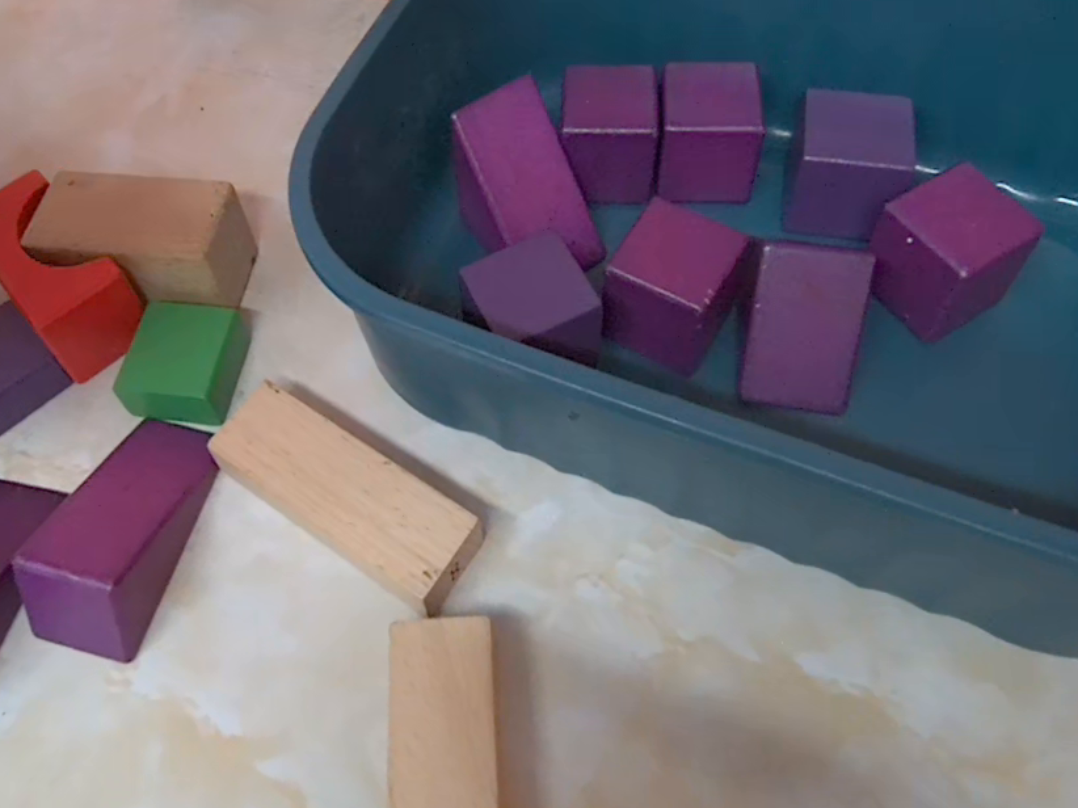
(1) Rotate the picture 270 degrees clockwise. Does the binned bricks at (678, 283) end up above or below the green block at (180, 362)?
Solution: Above
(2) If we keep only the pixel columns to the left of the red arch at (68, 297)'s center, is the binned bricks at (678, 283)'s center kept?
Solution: No
